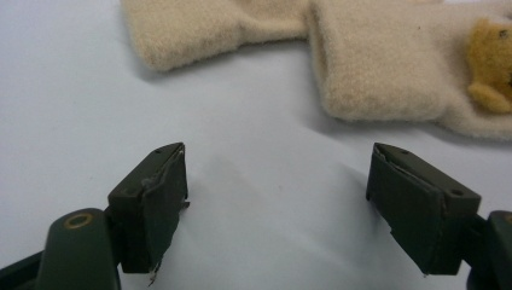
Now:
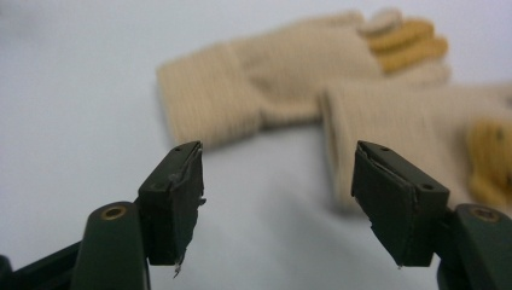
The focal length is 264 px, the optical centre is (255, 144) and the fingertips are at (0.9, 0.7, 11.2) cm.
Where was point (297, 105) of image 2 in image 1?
[280, 19]
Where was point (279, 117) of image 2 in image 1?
[260, 31]
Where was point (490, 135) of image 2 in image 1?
[492, 36]
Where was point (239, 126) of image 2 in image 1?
[215, 40]
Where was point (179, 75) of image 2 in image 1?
out of view
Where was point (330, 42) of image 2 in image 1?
out of view
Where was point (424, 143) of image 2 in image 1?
[421, 48]
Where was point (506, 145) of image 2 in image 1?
[511, 42]
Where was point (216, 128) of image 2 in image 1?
[188, 42]
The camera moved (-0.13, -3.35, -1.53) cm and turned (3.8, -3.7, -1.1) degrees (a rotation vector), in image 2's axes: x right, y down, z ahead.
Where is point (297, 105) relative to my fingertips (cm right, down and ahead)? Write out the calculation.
Same point in image 1: (280, 19)
Lens distortion: small
Corrected for the turn = (280, 19) rotated by (-3.8, 3.7, 1.1) degrees = (299, 40)
Disparity in y = 40 - 105 = -65 px
Pixels from centre = 40 - 144 = -104 px
Depth = (focal length * move down - pixels from centre * move ahead) / disparity = (264 * (-3.35) - (-104) * (-1.53)) / (-65) = (-884.4 - 159.12) / (-65) = -1043.52 / (-65) = 16.1 cm
Right of the camera = (x - centre x) * depth / focal length = (297 - 255) * 16.1 / 264 = 2.6 cm
Down from the camera = (y - centre y) * depth / focal length = (105 - 144) * 16.1 / 264 = -2.4 cm
Offset = (right, down, depth) - fingertips = (2.6, -2.4, 16.1) - (0.9, 0.7, 11.2) = (1.7, -3.1, 4.9) cm
Between the fingers? no
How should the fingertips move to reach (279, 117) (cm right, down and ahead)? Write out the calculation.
Same point in image 1: (260, 31)
Lens distortion: small
Corrected for the turn = (260, 31) rotated by (-3.8, 3.7, 1.1) degrees = (279, 51)
Disparity in y = 51 - 117 = -66 px
Pixels from centre = 51 - 144 = -93 px
Depth = (focal length * move down - pixels from centre * move ahead) / disparity = (264 * (-3.35) - (-93) * (-1.53)) / (-66) = (-884.4 - 142.29) / (-66) = -1026.69 / (-66) = 15.6 cm
Right of the camera = (x - centre x) * depth / focal length = (279 - 255) * 15.6 / 264 = 1.4 cm
Down from the camera = (y - centre y) * depth / focal length = (117 - 144) * 15.6 / 264 = -1.6 cm
Offset = (right, down, depth) - fingertips = (1.4, -1.6, 15.6) - (0.9, 0.7, 11.2) = (0.5, -2.3, 4.4) cm
Between the fingers? no
